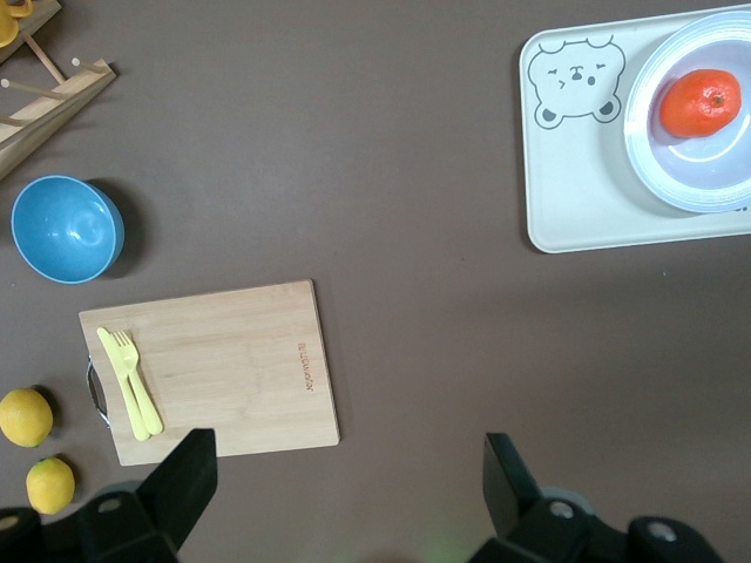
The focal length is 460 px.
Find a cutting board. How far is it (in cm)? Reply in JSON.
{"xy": [232, 364], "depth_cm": 62.6}
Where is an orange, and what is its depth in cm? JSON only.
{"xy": [702, 102], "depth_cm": 50.2}
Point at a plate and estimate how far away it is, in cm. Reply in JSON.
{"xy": [699, 175], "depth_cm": 56.2}
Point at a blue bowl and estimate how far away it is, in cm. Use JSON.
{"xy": [68, 231], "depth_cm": 59.9}
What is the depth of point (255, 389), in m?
0.632
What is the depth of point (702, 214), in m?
0.572
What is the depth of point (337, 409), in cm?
64.5
